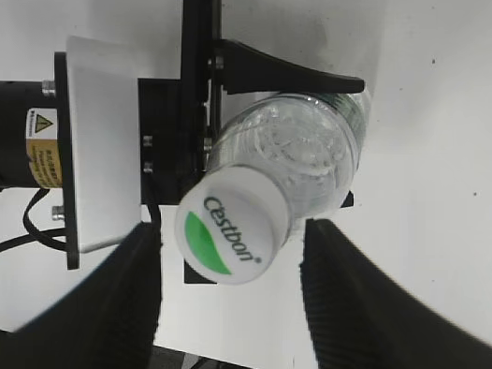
Question: How far into the scene is the cap near (232, 224), counting from the camera in cm? Leave out the unit.
Answer: 12.3

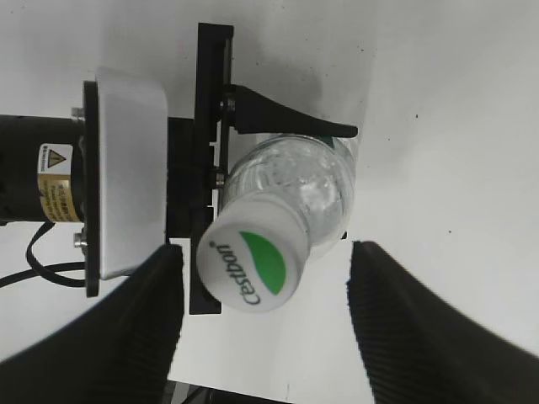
Question: How far into the scene is the cap near (252, 261), counting from the camera in cm? Leave out the unit.
Answer: 11.7

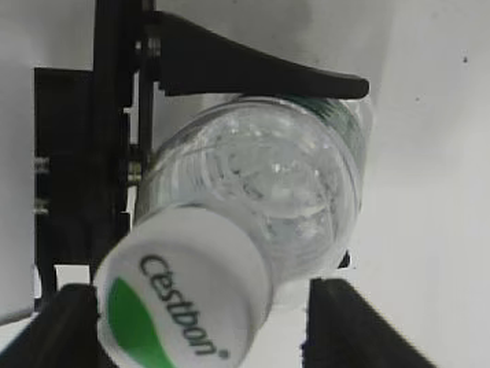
Question: How far into the scene is the cap near (181, 312), counting from the camera in cm? Leave out the unit.
Answer: 11.5

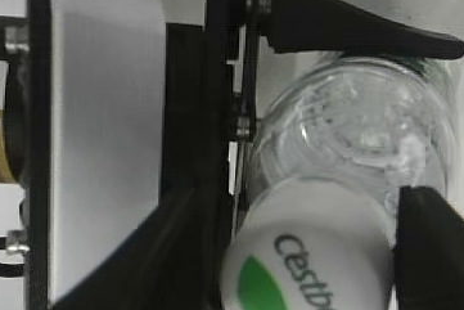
Question: How far into the scene is the cap near (305, 297), counting from the camera in cm? Leave out the unit.
Answer: 10.8

